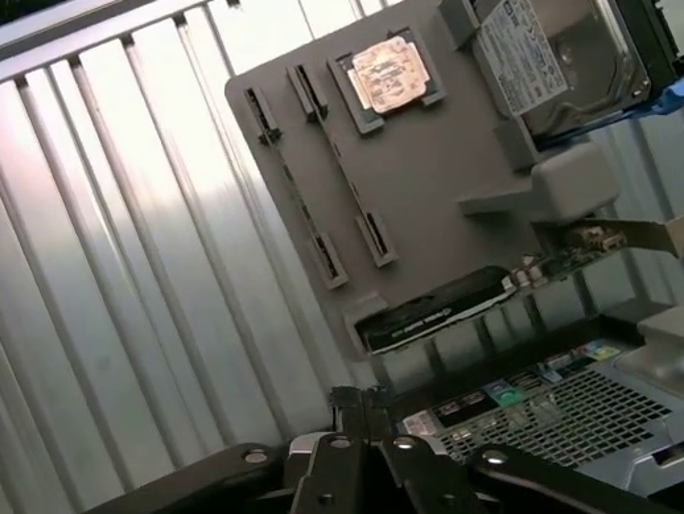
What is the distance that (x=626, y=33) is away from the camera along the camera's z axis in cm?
21.9

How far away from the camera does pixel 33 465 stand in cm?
36.7

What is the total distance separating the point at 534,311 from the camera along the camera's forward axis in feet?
1.257

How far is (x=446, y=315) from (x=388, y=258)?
0.209ft

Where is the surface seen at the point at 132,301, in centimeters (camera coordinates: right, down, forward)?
(-14.8, 3.2, 36.4)

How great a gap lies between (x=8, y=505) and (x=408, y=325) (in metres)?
0.317

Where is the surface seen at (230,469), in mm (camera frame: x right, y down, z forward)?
(-21, 40, 97)

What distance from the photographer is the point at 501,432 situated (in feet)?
0.979

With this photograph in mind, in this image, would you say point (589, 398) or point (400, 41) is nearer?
point (589, 398)

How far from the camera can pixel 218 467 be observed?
9.8 centimetres

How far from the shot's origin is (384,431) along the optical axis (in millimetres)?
121

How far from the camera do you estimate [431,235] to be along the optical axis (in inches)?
14.35

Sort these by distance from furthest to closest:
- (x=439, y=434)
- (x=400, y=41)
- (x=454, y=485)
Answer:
(x=400, y=41) → (x=439, y=434) → (x=454, y=485)

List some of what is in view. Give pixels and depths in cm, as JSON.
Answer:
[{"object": "tray", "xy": [436, 194], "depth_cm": 36.4}, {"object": "square processor chip", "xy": [386, 74], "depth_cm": 34.5}, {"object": "dark expansion card", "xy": [449, 303], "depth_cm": 29.6}, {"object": "silver hard drive", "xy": [561, 36], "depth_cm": 25.4}]

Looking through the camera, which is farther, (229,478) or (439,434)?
(439,434)

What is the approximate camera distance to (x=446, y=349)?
0.378m

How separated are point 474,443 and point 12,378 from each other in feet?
1.038

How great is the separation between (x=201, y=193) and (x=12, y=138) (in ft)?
0.453
